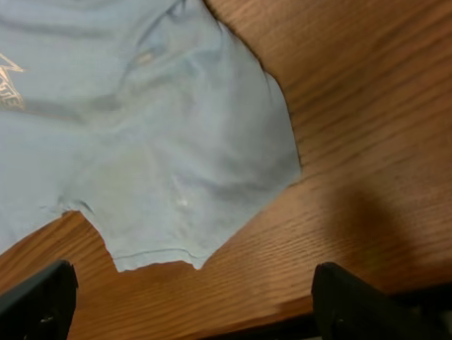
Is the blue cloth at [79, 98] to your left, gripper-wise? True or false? true
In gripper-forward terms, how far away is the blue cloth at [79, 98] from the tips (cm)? about 18.6 centimetres
